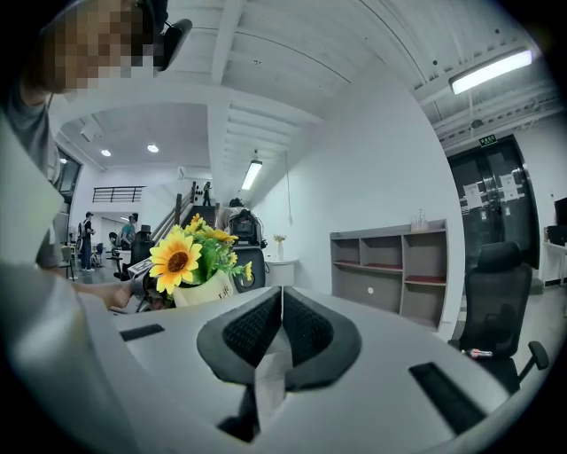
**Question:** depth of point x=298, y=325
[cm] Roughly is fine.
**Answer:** 8cm

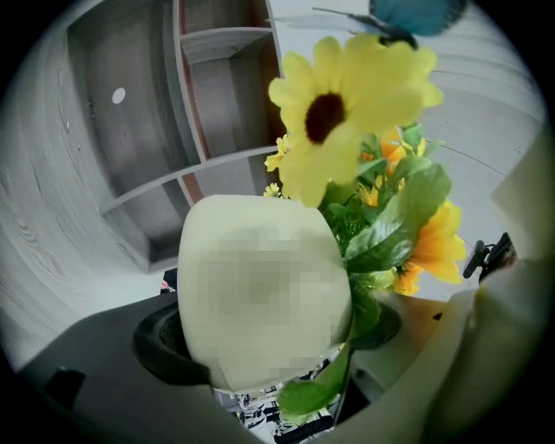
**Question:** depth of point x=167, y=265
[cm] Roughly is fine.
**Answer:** 33cm

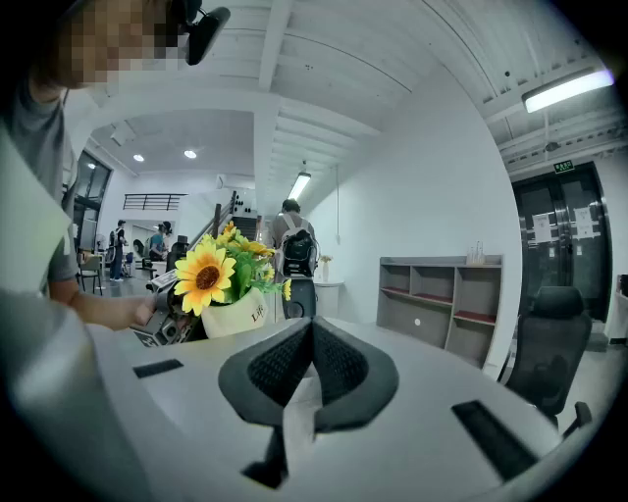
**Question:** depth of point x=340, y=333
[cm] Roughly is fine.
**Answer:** 8cm

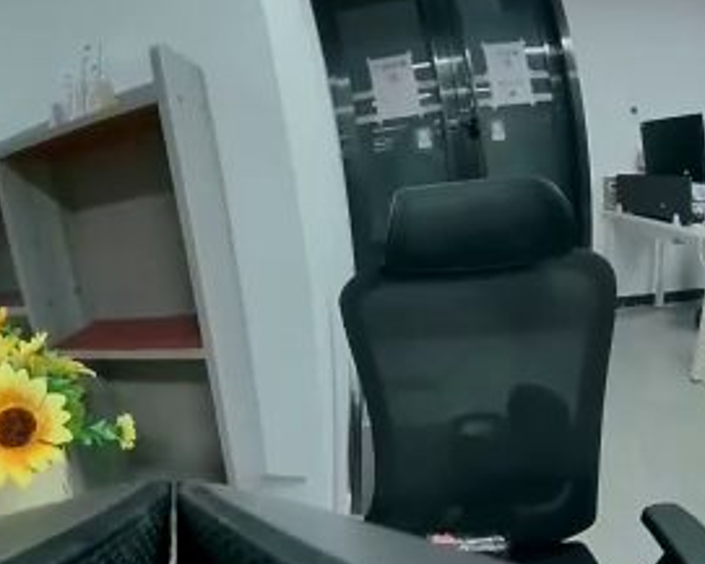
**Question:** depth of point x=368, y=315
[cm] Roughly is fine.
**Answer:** 64cm

